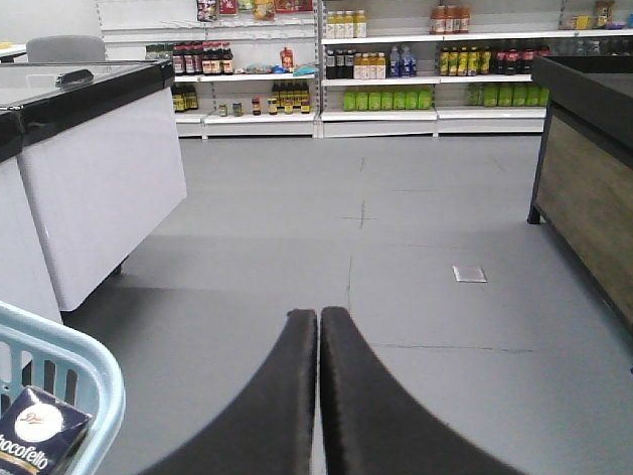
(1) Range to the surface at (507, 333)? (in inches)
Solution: The depth is 64.8 inches.
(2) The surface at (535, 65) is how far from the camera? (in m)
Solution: Approximately 2.070 metres.
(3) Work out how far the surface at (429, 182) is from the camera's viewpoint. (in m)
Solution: Roughly 2.916 metres.
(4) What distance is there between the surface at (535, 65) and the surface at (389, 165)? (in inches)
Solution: Close to 50.2 inches.
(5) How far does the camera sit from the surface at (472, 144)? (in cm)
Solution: 358.8 centimetres from the camera.
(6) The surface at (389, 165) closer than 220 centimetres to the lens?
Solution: no
